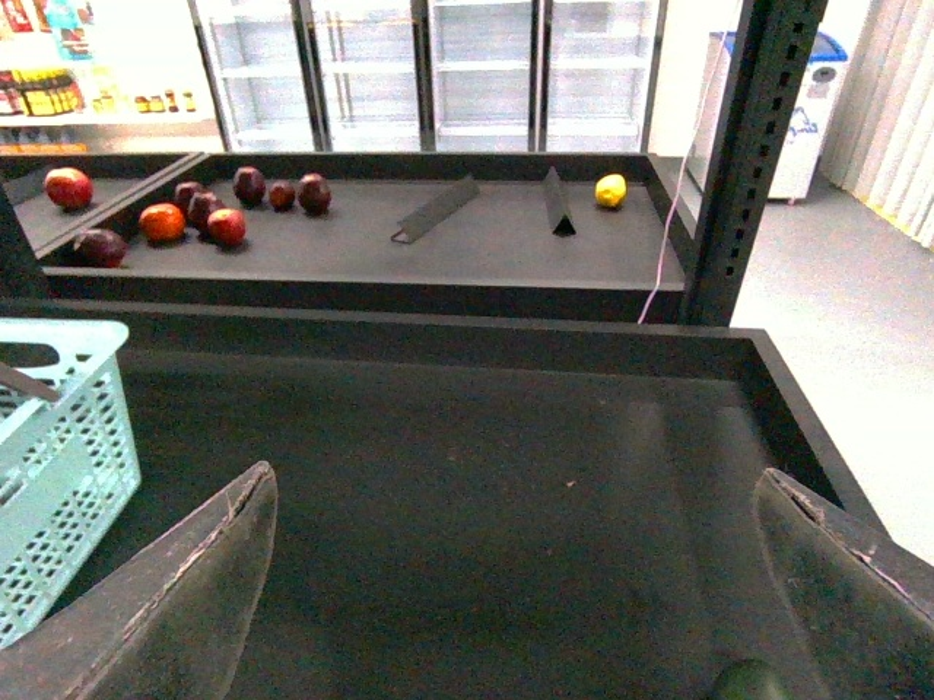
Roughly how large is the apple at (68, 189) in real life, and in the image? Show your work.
Actual size: about 9.8 cm
Endpoints: (68, 168), (68, 209)
Apparent size = 209 - 168 = 41 px
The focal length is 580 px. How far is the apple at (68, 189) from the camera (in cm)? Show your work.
Depth = focal length * actual size / apparent size = 580 * 9.8 / 41 = 138.6 cm
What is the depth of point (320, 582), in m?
0.535
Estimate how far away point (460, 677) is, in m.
0.463
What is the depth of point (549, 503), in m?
0.613
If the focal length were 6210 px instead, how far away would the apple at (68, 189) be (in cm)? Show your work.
Depth = focal length * actual size / apparent size = 6210 * 9.8 / 41 = 1484.3 cm
